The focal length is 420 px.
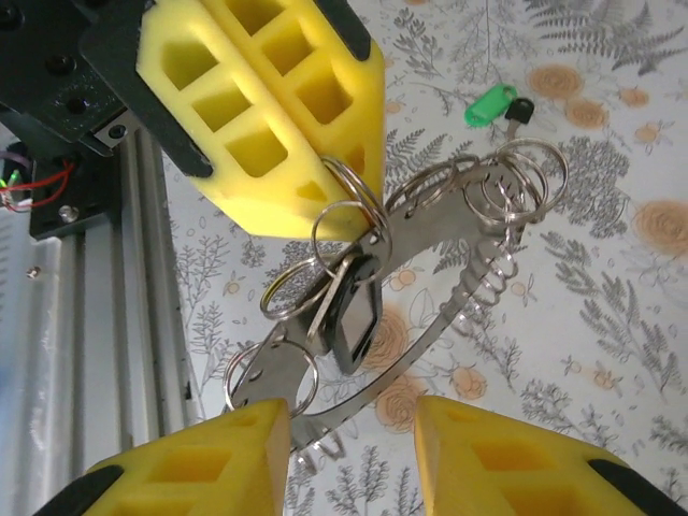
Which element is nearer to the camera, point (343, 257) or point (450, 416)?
point (450, 416)

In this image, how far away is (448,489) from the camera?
67mm

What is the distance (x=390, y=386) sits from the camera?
0.762 feet

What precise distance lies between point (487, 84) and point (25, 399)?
399 mm

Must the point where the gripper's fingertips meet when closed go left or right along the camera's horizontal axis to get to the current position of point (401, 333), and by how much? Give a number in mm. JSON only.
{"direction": "right", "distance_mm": 31}

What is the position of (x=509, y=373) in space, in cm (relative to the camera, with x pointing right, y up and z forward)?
(8.8, -6.3, 22.8)

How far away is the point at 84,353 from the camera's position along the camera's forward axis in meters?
0.272

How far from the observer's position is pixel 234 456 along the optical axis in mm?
67

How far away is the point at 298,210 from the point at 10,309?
31.2cm

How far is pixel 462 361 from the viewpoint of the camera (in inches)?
9.21

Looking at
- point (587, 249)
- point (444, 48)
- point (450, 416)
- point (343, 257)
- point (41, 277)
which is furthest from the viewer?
point (444, 48)

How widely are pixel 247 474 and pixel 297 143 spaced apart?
2.46 inches

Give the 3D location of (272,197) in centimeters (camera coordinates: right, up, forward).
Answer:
(-1.6, 1.3, 9.0)

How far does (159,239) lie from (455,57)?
290 mm

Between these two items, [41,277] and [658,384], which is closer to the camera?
[658,384]

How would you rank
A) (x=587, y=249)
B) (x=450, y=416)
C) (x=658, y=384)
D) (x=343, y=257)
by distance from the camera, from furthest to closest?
(x=587, y=249), (x=658, y=384), (x=343, y=257), (x=450, y=416)

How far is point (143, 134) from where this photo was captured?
37.7 cm

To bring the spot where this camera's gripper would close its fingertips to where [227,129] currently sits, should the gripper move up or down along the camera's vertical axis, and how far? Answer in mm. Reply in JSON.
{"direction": "up", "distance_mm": 63}

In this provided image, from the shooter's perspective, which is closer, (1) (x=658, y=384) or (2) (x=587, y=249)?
(1) (x=658, y=384)

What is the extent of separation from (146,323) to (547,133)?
31.4 cm

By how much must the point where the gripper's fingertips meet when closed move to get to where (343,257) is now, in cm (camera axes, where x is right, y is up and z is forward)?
(-0.2, 3.6, 1.1)

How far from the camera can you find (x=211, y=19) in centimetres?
8.5

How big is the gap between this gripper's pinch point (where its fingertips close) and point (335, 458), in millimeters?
142

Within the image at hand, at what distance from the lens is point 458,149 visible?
0.311 m

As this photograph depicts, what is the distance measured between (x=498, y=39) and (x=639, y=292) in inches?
9.85

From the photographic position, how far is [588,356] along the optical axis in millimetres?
226

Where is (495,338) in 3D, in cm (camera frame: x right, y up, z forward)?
(8.4, -4.6, 23.8)
